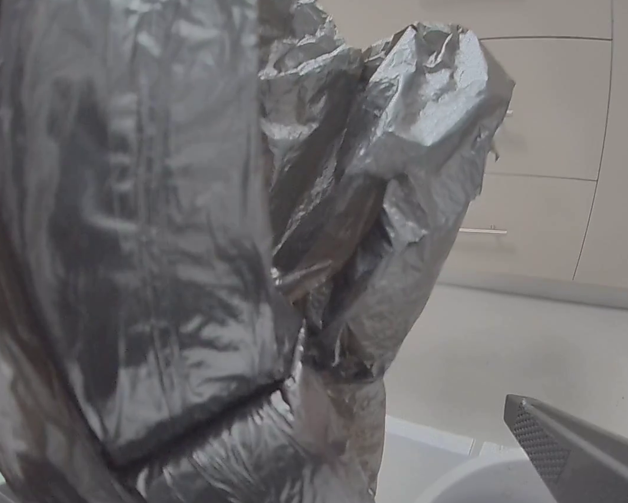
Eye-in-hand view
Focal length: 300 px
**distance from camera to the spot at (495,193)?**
482 mm

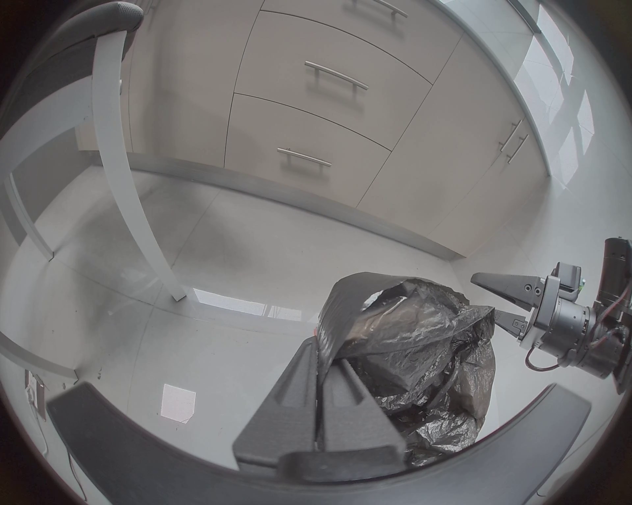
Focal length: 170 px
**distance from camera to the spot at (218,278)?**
367 mm

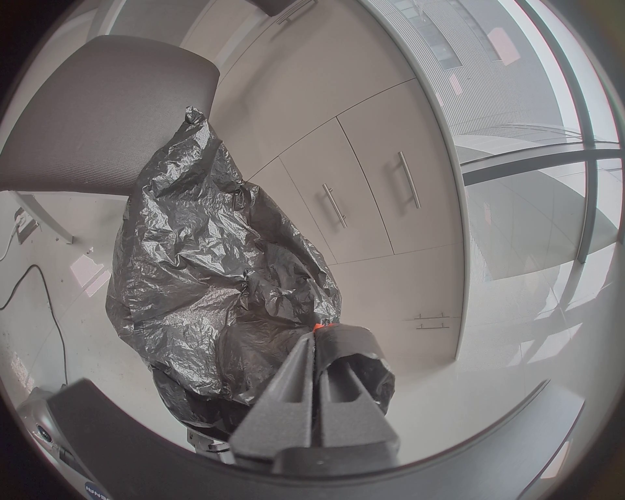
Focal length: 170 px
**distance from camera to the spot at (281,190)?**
578 mm

